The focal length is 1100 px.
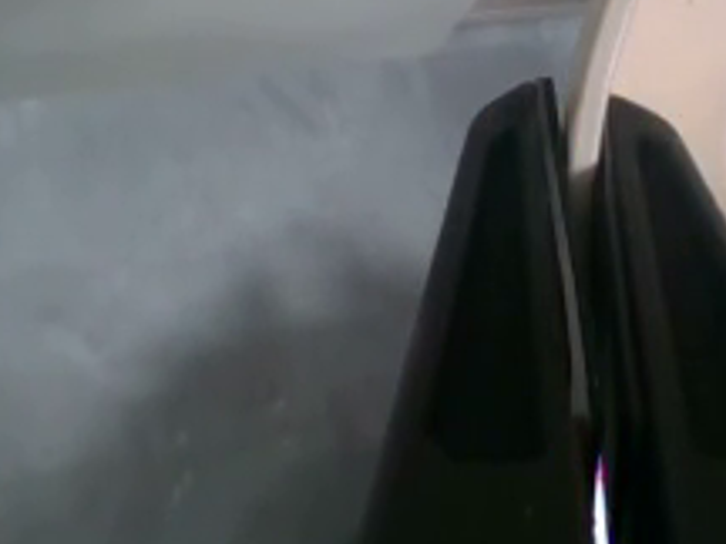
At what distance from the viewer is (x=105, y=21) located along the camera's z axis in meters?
0.52

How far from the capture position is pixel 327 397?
772mm

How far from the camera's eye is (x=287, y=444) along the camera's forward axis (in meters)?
0.77

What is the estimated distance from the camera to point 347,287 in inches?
30.55

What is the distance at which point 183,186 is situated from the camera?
2.471 feet

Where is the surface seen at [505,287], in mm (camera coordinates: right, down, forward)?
(11, 1, 85)

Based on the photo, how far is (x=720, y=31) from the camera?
139 mm

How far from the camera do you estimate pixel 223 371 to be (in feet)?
2.49

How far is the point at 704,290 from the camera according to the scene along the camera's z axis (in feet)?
0.27

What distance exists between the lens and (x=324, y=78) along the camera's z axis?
2.557ft
